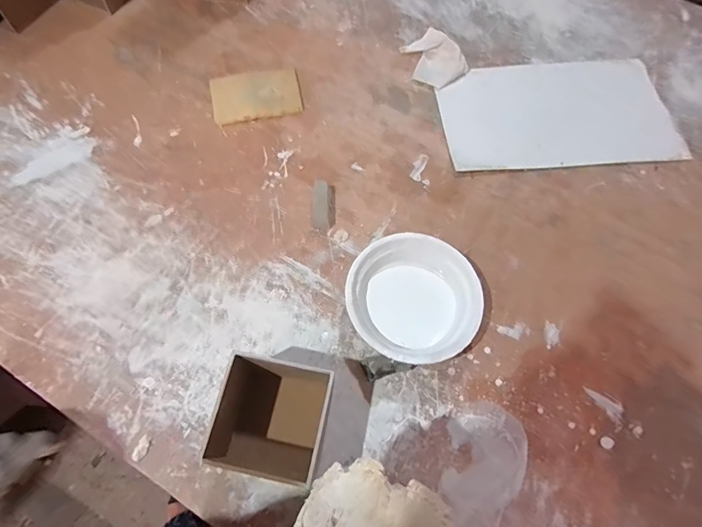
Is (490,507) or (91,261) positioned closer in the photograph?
(490,507)

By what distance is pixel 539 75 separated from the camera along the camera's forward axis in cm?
76.9

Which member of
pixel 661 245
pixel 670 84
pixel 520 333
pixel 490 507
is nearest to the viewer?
pixel 490 507

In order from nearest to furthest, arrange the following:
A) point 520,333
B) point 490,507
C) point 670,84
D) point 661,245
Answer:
1. point 490,507
2. point 520,333
3. point 661,245
4. point 670,84

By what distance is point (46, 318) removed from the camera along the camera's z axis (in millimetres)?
551

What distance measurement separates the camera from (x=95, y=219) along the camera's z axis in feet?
2.00

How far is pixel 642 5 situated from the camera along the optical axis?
0.84 metres

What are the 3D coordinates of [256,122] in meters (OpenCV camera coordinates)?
(-0.159, -0.237, 0.693)

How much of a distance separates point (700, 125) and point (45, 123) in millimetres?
1139

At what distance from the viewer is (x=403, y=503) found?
0.29 metres

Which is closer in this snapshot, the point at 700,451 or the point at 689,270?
the point at 700,451

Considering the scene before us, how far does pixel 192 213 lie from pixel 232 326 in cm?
19.0

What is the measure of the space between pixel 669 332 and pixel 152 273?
0.73 m

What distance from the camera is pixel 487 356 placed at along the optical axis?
1.832ft

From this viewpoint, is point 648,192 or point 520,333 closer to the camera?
point 520,333

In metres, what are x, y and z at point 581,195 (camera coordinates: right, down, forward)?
(0.372, -0.109, 0.665)

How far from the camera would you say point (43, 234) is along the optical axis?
59.2 centimetres

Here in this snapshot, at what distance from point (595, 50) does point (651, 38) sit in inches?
5.27

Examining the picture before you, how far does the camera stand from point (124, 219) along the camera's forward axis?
1.989 feet

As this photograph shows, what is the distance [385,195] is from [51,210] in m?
0.50

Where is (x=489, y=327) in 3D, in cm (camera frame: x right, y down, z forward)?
(19.3, 8.9, 57.5)

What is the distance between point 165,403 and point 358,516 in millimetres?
319

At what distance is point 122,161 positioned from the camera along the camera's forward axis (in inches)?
25.76
